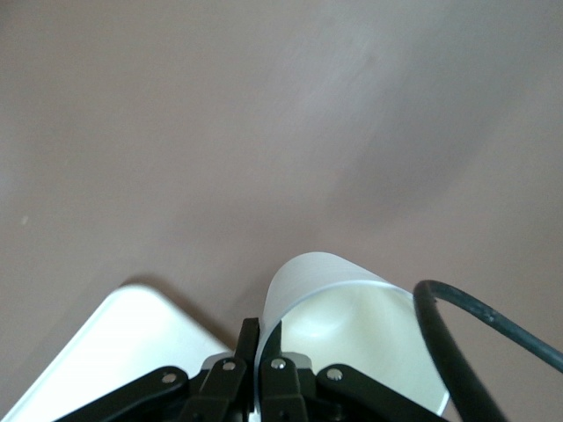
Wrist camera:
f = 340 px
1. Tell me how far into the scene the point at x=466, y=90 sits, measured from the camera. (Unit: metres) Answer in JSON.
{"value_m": 0.288}
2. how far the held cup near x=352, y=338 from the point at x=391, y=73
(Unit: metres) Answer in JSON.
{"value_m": 0.217}
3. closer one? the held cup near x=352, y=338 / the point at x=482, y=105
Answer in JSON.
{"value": "held cup near x=352, y=338"}
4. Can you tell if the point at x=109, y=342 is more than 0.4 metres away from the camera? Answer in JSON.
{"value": false}
